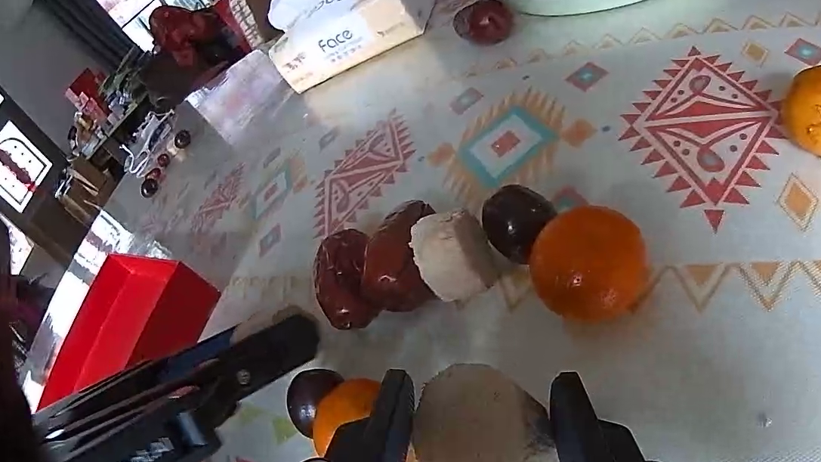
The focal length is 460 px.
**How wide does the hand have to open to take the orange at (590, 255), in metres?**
About 0.034m

